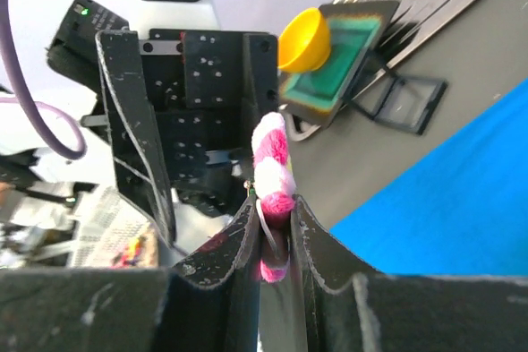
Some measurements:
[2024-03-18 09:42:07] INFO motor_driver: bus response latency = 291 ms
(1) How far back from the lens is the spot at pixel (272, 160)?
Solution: 4.9 inches
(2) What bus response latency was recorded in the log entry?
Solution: The recorded bus response latency was 291 ms.
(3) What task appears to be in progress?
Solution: Gripping a soft, pink-and-white striped item
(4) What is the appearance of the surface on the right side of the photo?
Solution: It is a plain grey surface with a bright blue area on it.
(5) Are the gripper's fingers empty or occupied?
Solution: Occupied
